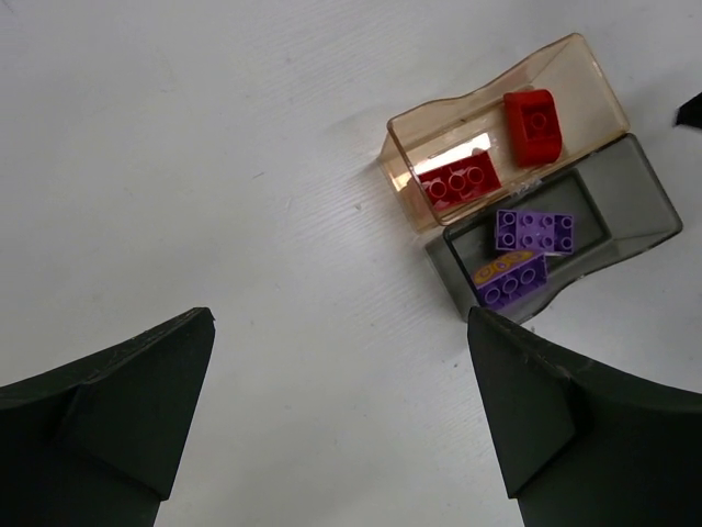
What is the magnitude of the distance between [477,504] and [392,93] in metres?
0.335

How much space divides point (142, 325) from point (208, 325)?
198 mm

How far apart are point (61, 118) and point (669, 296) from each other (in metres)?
0.512

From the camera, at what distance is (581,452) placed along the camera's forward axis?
7.6 cm

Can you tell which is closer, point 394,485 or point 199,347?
point 199,347

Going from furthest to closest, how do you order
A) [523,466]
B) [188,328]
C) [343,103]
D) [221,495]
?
[343,103] → [221,495] → [188,328] → [523,466]

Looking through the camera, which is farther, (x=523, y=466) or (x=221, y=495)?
(x=221, y=495)

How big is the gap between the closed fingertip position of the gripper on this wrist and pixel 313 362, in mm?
188

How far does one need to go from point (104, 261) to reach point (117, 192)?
0.053 m

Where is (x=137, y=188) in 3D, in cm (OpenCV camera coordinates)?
(-16.4, -6.2, 32.3)

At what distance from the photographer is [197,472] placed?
31.3 centimetres

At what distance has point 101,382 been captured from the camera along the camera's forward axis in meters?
0.086

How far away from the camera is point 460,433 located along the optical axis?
336 mm

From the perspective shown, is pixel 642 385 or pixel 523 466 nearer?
pixel 642 385

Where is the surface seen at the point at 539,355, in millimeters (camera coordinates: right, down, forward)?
(42, 19, 96)

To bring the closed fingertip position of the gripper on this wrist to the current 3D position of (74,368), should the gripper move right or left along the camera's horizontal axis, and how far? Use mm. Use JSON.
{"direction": "left", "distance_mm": 56}

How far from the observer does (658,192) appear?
0.370 m

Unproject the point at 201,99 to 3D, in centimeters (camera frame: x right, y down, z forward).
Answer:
(-11.9, -13.3, 33.3)

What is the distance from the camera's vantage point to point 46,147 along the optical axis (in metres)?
0.318

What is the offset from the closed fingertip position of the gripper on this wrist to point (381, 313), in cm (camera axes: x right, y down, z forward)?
(2.7, 1.8, 18.7)

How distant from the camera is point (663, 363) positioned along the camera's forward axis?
0.359m

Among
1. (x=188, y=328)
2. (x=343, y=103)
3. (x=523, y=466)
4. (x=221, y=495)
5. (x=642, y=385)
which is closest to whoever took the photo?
(x=642, y=385)

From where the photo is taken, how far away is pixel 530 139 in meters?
0.339

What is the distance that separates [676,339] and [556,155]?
0.190 metres

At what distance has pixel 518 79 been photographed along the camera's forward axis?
363 mm

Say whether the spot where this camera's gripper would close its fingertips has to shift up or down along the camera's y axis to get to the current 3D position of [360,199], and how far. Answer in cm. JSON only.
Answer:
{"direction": "up", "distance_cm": 7.2}

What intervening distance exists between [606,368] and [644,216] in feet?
1.144
